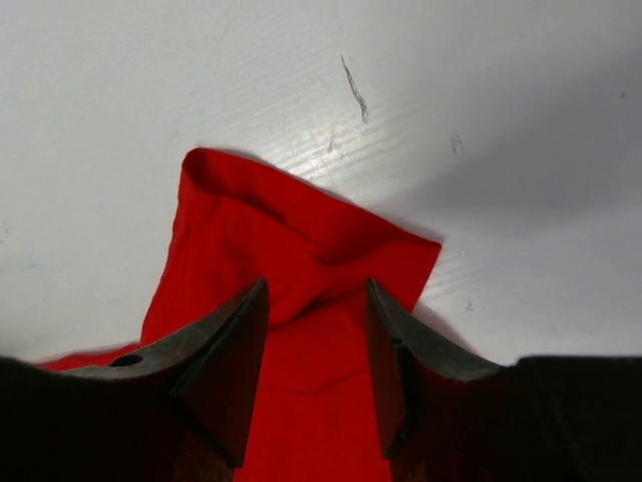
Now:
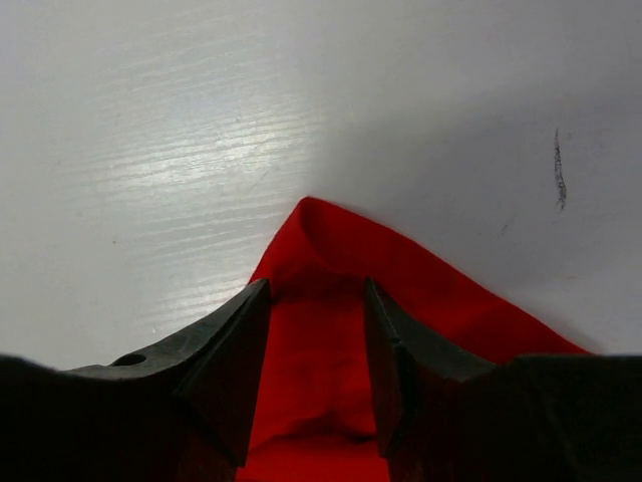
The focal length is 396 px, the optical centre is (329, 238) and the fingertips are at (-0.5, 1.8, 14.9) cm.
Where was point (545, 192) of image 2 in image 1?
[350, 106]
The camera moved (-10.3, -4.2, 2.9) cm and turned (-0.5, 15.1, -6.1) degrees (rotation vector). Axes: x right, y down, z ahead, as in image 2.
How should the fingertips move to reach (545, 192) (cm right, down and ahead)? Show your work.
In image 1: (350, 106)
Lens distortion: small
With the camera's turn undone = (350, 106) rotated by (0.5, -15.1, 6.1) degrees = (259, 97)
Parallax in x = 259 − 545 = -286 px
Pixels from centre = 259 − 329 = -70 px
Depth = (focal length × move right − pixels from centre × move ahead) ÷ parallax = (396 × (-10.3) − (-70) × 2.9) ÷ (-286) = (-4078.8 − (-203)) ÷ (-286) = -3875.8 ÷ (-286) = 13.6 cm
Right of the camera = (x − centre x) × depth ÷ focal length = (545 − 329) × 13.6 ÷ 396 = 7.4 cm
Down from the camera = (y − centre y) × depth ÷ focal length = (192 − 238) × 13.6 ÷ 396 = -1.6 cm
Offset = (right, down, depth) − fingertips = (7.4, -1.6, 13.6) − (-0.5, 1.8, 14.9) = (7.9, -3.4, -1.3) cm
Would closing now pinch that exact spot? no
